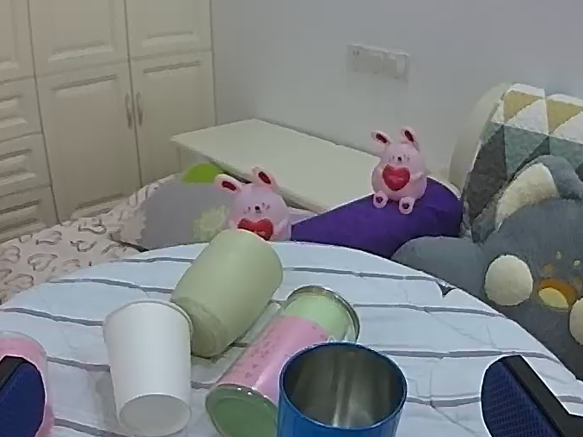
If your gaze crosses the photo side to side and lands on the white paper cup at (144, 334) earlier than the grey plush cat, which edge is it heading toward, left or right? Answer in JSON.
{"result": "right"}

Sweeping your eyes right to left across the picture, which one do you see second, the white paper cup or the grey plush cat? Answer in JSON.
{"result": "the white paper cup"}

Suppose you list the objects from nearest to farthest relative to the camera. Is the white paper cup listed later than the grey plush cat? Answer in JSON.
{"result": "no"}

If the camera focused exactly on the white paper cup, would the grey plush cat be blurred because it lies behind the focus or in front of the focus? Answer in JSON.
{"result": "behind the focus"}

